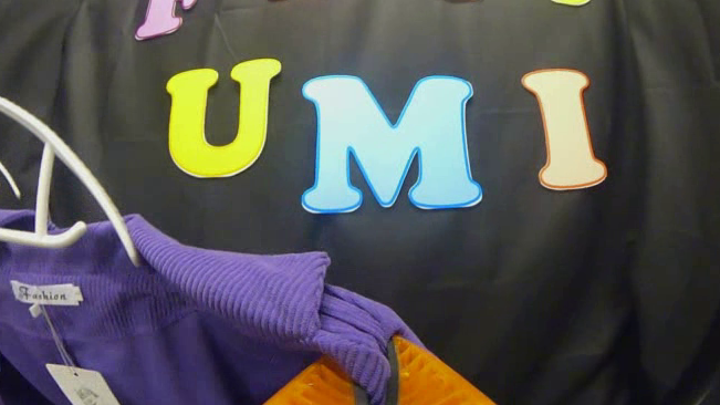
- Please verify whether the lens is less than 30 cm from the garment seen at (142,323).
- yes
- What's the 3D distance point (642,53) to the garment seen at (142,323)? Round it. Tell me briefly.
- My estimate is 100 cm.
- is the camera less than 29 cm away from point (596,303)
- no
